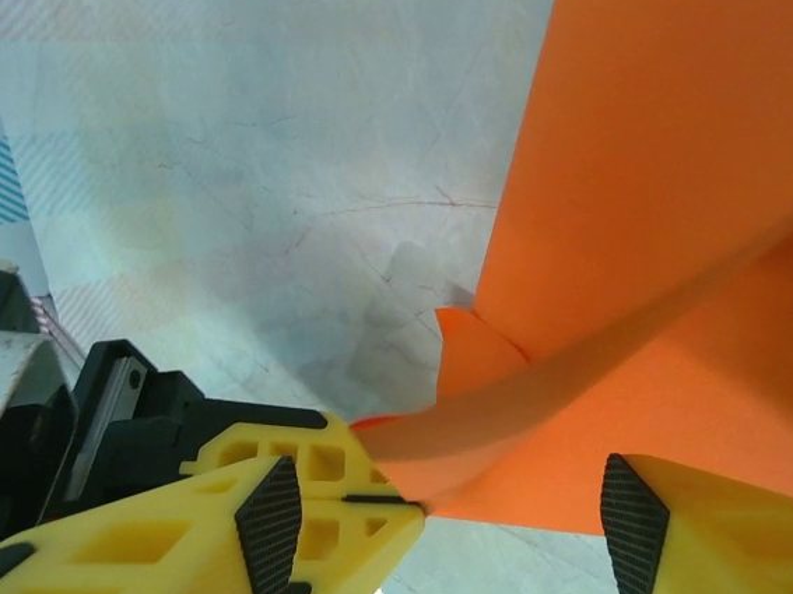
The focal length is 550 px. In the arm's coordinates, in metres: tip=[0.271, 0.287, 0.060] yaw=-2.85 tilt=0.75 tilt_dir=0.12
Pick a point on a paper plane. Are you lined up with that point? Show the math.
Paper plane: pixel (698, 220)
Going straight down, the gripper lands at: (592, 373)
Gap right in the picture ≈ 0.019 m
Gap up in the picture ≈ 0.039 m
Picture right, in the arm's axes = (cos(yaw), sin(yaw)) = (cos(-2.85), sin(-2.85)) = (-0.958, -0.287)
Picture up, in the arm's axes = (-sin(yaw), cos(yaw)) = (0.287, -0.958)
Move = gap right × picture right + gap up × picture up = 0.019 × (-0.958, -0.287) + 0.039 × (0.287, -0.958) = (-0.007, -0.043) m
New position = tip + move = (0.271, 0.287) + (-0.007, -0.043) = (0.264, 0.244) m
Distance to move = √((-0.007)² + (-0.043)²) = 0.044 m
Lined up (within 0.02 m)? 0.044 ≥ 0.02, so no
